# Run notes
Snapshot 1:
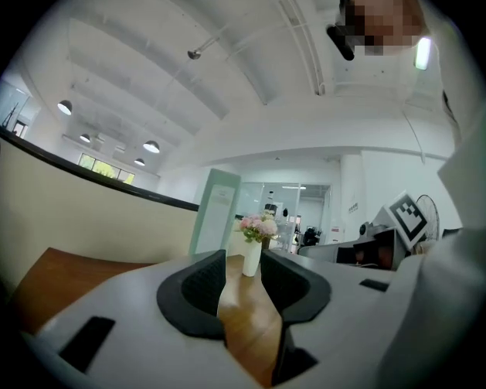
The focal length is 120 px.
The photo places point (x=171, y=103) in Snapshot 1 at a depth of 2.47 m.
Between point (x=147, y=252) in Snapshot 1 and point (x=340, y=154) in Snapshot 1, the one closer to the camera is point (x=147, y=252) in Snapshot 1.
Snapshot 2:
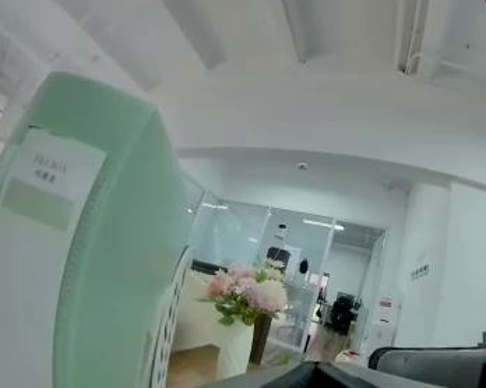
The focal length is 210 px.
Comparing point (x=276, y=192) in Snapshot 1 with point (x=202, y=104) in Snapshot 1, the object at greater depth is point (x=276, y=192) in Snapshot 1.
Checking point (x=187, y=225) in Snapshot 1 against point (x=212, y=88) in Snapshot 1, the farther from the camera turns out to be point (x=212, y=88) in Snapshot 1.
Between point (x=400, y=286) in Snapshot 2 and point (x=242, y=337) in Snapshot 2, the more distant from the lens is point (x=400, y=286) in Snapshot 2.
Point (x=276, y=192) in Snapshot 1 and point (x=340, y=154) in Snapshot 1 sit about 2.38 m from each other.
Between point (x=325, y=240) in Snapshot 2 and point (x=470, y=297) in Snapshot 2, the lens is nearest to point (x=470, y=297) in Snapshot 2.
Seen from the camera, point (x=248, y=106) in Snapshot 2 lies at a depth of 2.40 m.
